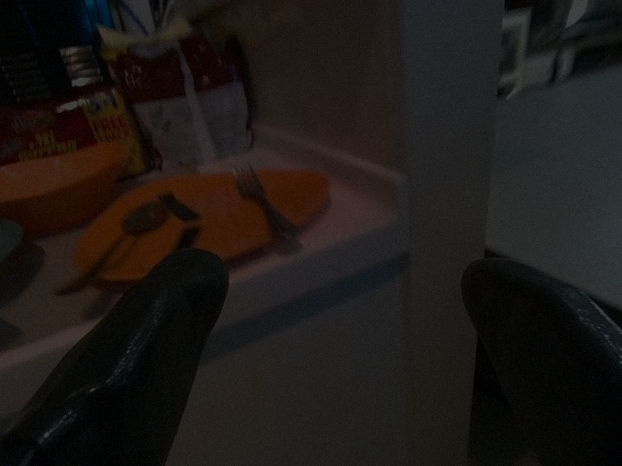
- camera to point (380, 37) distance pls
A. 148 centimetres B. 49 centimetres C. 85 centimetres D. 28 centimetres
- D
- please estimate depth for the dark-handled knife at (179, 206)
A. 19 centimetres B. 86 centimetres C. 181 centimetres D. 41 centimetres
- D
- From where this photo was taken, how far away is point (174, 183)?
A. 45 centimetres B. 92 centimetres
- A
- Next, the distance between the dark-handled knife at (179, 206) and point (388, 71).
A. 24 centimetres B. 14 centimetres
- A
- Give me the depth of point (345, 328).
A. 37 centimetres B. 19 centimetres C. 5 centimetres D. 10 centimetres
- A
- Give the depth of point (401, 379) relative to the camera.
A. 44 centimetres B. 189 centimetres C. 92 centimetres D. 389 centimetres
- A
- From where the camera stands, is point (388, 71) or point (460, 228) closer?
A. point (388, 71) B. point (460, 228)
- A
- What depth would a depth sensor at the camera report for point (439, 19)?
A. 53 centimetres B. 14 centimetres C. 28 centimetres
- C
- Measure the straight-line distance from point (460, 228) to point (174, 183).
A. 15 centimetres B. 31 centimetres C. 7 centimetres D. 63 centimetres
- B
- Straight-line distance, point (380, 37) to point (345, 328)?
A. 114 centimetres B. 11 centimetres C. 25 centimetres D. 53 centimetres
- C
